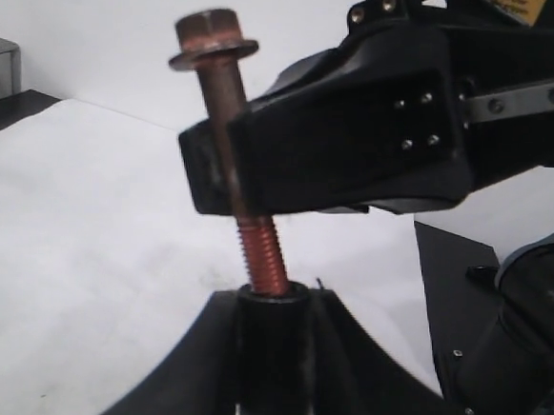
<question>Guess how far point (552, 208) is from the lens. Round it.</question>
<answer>I'd estimate 69 cm.</answer>
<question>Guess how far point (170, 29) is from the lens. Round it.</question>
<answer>I'd estimate 63 cm.</answer>
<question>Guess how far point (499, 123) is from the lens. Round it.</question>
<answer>I'd estimate 14 cm.</answer>
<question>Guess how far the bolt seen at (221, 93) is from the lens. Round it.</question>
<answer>I'd estimate 10 cm.</answer>
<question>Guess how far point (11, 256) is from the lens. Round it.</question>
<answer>I'd estimate 45 cm.</answer>
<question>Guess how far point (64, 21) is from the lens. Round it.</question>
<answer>I'd estimate 66 cm.</answer>
